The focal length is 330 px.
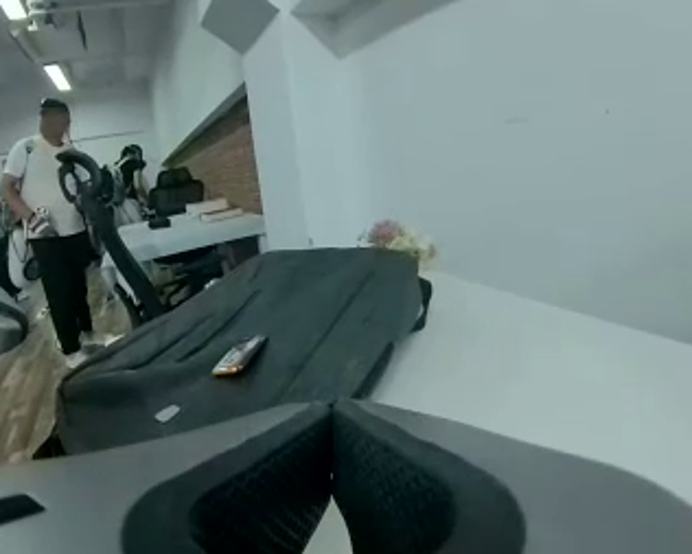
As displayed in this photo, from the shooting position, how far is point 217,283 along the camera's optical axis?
51.0 centimetres

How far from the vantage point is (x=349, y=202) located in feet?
3.425

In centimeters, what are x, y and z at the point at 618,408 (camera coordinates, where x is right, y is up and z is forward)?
(25.3, -12.9, 25.3)

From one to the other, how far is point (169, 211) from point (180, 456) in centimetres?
305.4

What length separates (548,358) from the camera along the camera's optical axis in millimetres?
346

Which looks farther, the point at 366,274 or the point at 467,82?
the point at 467,82

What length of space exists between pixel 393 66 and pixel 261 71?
19.62 inches

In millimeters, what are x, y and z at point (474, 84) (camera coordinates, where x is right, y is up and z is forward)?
(272, 398, 596)

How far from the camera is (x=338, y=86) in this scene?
3.052 ft

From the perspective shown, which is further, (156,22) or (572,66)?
(156,22)

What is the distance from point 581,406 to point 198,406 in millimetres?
358

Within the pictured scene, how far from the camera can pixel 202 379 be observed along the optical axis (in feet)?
1.073

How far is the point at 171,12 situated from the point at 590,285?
3.555m

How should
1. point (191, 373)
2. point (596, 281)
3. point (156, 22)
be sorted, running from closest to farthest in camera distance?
point (191, 373) → point (596, 281) → point (156, 22)

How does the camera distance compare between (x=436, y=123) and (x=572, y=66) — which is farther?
(x=436, y=123)

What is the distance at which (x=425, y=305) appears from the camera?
0.457 meters

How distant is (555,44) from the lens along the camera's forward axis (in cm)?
43.7

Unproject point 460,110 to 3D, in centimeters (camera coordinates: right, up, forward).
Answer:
(25.5, 36.0, 64.6)

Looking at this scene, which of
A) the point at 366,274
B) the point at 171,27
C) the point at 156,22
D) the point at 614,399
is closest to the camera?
the point at 614,399

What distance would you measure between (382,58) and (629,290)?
0.792m

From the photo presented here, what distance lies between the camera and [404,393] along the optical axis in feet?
1.088

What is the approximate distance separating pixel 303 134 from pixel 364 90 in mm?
224

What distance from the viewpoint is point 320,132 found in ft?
3.093
